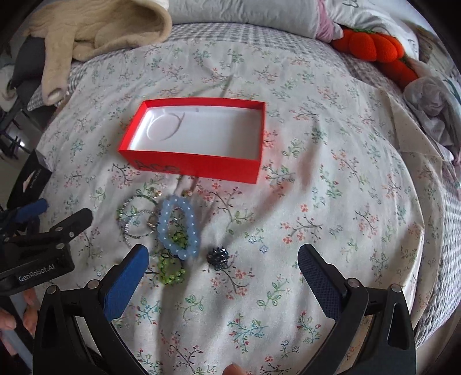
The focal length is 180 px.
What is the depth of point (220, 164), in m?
0.192
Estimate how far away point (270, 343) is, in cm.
15.0
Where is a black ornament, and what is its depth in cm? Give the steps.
Position in the image: (218, 255)
Opposite edges: (207, 261), (229, 255)
Apparent size = sqrt((229 - 207)^2 + (261 - 255)^2) = 23 px
True size: about 2.5 cm
Depth = focal length * true size / apparent size = 180 * 2.5 / 23 = 19.6 cm
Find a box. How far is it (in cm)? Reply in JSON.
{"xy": [200, 137], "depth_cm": 21.4}
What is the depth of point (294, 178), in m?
0.226
